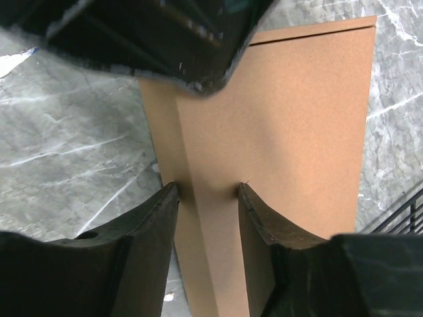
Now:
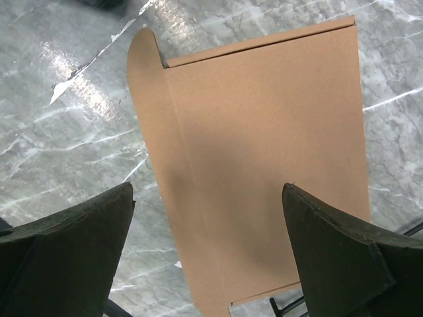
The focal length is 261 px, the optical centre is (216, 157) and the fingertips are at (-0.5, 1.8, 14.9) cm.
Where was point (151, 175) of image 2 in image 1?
[145, 195]
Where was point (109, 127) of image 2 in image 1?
[87, 132]
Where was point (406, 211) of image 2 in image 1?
[371, 213]
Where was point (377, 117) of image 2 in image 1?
[368, 128]
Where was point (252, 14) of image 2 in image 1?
[284, 3]
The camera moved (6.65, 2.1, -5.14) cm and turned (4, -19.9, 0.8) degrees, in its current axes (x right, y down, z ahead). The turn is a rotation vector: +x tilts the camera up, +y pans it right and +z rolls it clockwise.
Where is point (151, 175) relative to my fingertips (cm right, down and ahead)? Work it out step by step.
Match in image 1: (145, 195)
Lens distortion: small
Corrected for the turn = (145, 195) rotated by (-4, 19.9, -0.8) degrees = (238, 213)
Shift in x = 238 − 151 = 87 px
Pixels from centre = 238 − 216 = 22 px
Depth = (focal length × move right − pixels from centre × move ahead) / shift = (261 × 6.65 − 22 × (-5.14)) / 87 = (1735.65 − (-113.08)) / 87 = 1848.73 / 87 = 21.2 cm
Right of the camera = (x − centre x) × depth / focal length = (151 − 216) × 21.2 / 261 = -5.3 cm
Down from the camera = (y − centre y) × depth / focal length = (175 − 157) × 21.2 / 261 = 1.5 cm
Offset = (right, down, depth) − fingertips = (-5.3, 1.5, 21.2) − (-0.5, 1.8, 14.9) = (-4.8, -0.3, 6.3) cm
Between the fingers? no
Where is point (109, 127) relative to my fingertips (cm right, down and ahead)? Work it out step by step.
Match in image 1: (87, 132)
Lens distortion: small
Corrected for the turn = (87, 132) rotated by (-4, 19.9, -0.8) degrees = (187, 153)
Shift in x = 187 − 109 = 78 px
Pixels from centre = 187 − 216 = -29 px
Depth = (focal length × move right − pixels from centre × move ahead) / shift = (261 × 6.65 − (-29) × (-5.14)) / 78 = (1735.65 − 149.06) / 78 = 1586.59 / 78 = 20.3 cm
Right of the camera = (x − centre x) × depth / focal length = (109 − 216) × 20.3 / 261 = -8.3 cm
Down from the camera = (y − centre y) × depth / focal length = (127 − 157) × 20.3 / 261 = -2.3 cm
Offset = (right, down, depth) − fingertips = (-8.3, -2.3, 20.3) − (-0.5, 1.8, 14.9) = (-7.8, -4.1, 5.4) cm
Between the fingers? no
